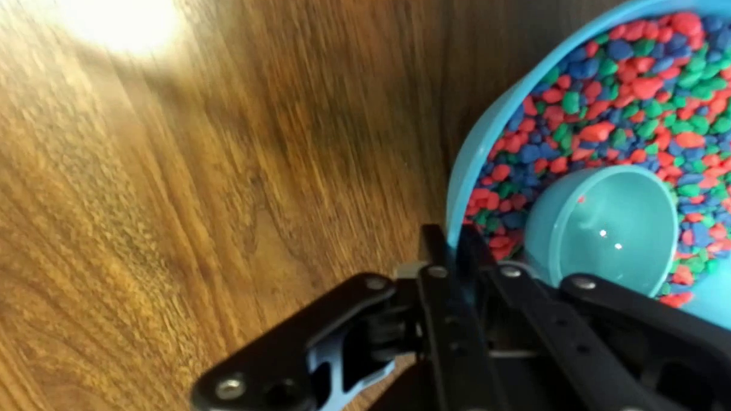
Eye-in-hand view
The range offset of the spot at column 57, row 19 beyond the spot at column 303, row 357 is 7 centimeters.
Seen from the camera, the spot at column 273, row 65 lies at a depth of 18 centimeters.
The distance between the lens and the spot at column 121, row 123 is 18 centimeters.
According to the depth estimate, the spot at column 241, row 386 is 8 centimeters from the camera.
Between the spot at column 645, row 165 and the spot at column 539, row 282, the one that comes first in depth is the spot at column 539, row 282.
